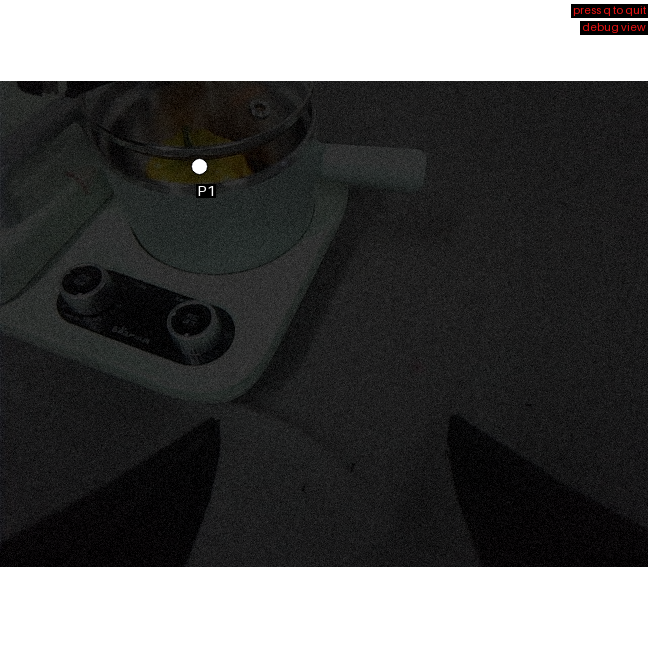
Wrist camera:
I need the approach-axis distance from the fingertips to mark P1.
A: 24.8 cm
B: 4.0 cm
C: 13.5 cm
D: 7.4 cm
A
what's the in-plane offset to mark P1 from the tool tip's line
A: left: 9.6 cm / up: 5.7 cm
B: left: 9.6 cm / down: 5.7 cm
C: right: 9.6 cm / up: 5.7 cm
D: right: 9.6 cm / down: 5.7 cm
A
